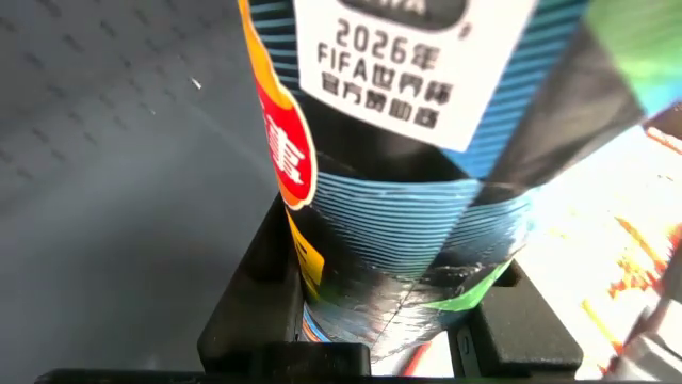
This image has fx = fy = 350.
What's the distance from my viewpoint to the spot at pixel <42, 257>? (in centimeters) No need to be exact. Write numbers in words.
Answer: twenty-three centimetres
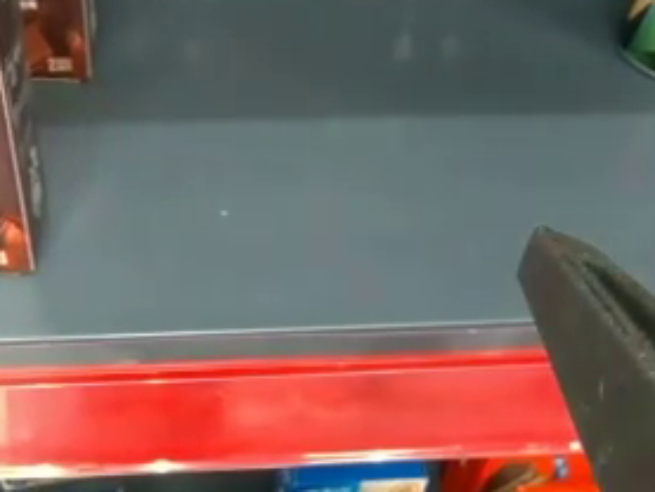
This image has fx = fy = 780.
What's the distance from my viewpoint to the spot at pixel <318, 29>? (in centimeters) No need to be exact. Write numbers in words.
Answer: forty-one centimetres
